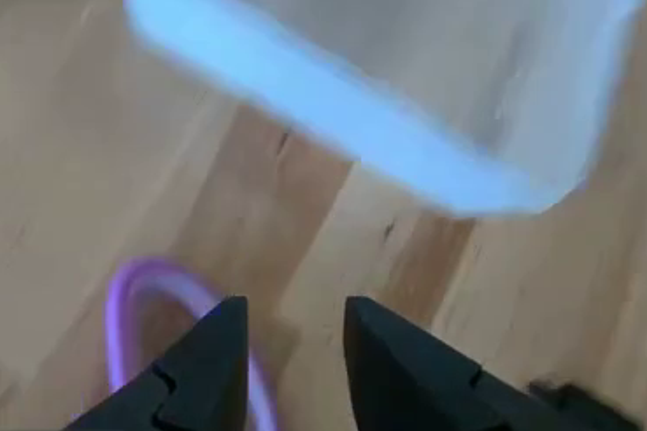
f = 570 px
how much further does the gripper need to advance to be level with the scissors @ x=125, y=288
Tell me briefly.
3.5 cm more.
Is the target, the scissors @ x=125, y=288, left or right of where the fingers are? Tell me briefly.
Left, that's it.
